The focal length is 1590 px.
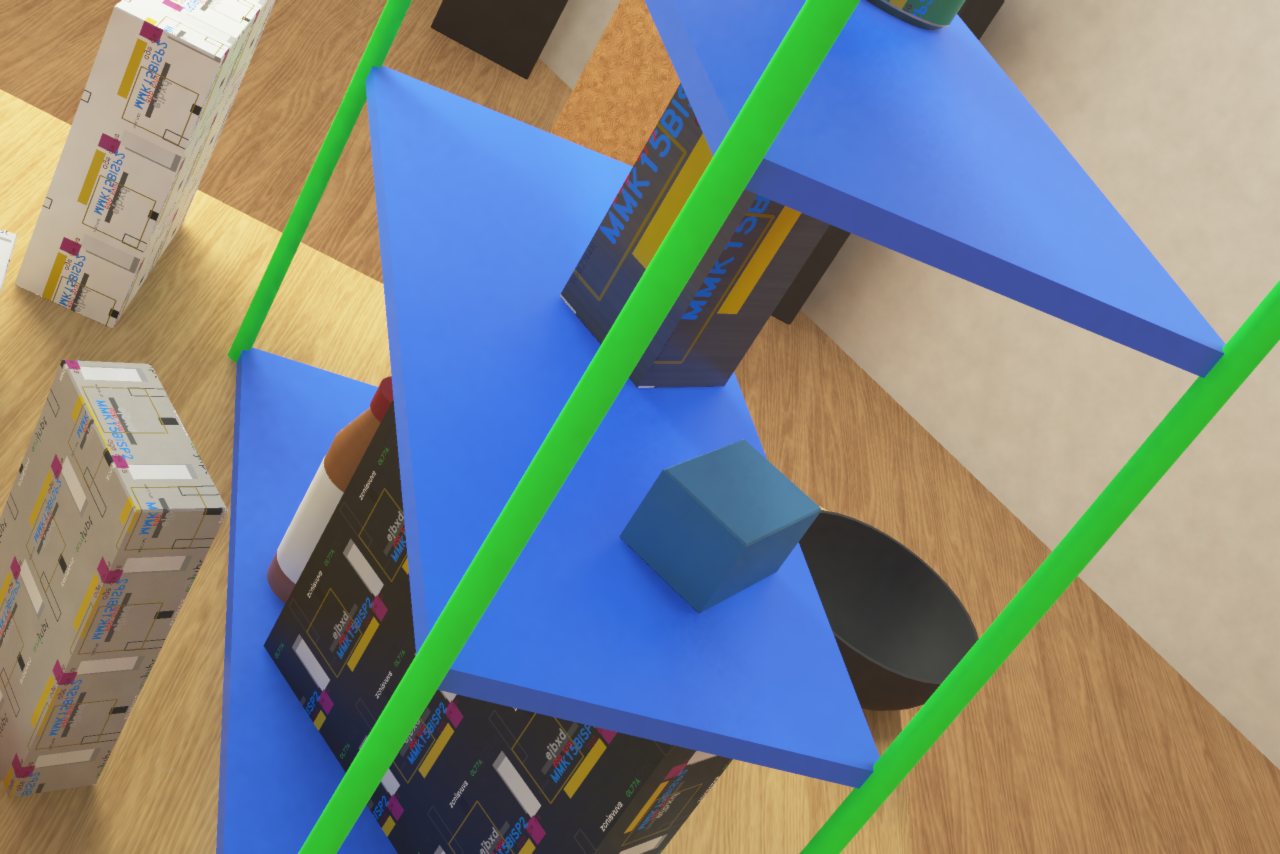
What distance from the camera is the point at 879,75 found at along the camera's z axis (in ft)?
1.884

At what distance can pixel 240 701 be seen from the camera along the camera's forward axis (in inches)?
30.44

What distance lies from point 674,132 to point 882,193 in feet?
0.931

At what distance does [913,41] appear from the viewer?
2.113 ft

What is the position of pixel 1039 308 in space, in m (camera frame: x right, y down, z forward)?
(0.123, -0.036, 0.489)

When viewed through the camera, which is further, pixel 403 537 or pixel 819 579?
pixel 819 579

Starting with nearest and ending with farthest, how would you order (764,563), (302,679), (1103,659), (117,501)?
(117,501)
(764,563)
(302,679)
(1103,659)

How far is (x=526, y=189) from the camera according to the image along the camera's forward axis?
2.872 feet

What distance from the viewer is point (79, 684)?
0.652 meters

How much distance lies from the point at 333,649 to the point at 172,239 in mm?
426

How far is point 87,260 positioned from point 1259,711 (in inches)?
114.36

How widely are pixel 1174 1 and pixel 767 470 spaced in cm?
292.4

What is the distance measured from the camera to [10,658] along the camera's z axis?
0.680 meters

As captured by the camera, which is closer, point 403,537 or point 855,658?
point 403,537

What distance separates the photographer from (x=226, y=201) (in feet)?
9.708

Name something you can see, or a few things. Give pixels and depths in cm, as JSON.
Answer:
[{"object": "bowl", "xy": [885, 612], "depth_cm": 111.0}]

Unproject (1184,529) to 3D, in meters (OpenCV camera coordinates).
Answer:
(1.142, 0.215, 3.340)

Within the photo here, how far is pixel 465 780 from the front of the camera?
712 mm
